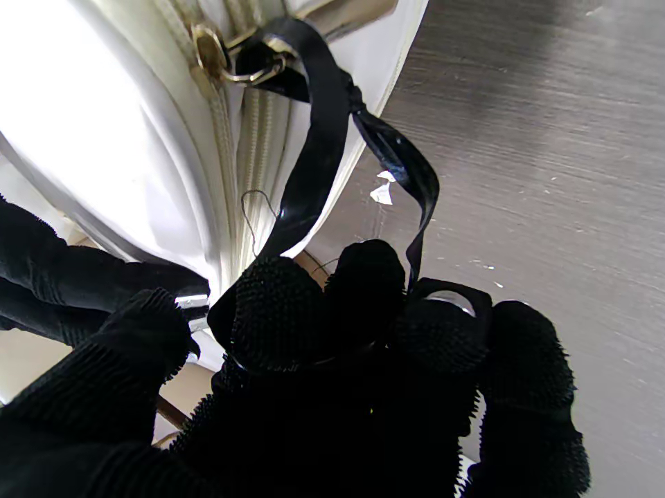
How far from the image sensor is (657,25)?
0.351 feet

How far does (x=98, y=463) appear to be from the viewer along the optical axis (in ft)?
0.199

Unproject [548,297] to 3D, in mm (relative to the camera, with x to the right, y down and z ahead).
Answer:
(104, 24, 197)

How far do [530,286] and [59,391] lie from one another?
0.653ft

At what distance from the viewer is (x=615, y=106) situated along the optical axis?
0.410 feet

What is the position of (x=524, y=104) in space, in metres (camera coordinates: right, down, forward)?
(0.064, -0.048, 0.137)

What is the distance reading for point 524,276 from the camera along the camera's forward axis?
19.6 centimetres

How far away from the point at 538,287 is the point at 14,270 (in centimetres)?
22.7

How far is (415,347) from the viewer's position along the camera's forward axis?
100 millimetres

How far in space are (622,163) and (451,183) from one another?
59 millimetres

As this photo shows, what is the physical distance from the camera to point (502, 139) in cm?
15.0

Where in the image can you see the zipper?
[230, 139]

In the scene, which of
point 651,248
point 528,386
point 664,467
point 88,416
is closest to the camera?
point 88,416

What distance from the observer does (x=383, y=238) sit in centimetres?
23.4

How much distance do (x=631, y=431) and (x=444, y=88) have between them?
0.773 ft

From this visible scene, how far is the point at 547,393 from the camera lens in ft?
0.331

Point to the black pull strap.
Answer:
(325, 139)

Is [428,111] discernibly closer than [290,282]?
No

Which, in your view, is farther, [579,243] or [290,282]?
[579,243]
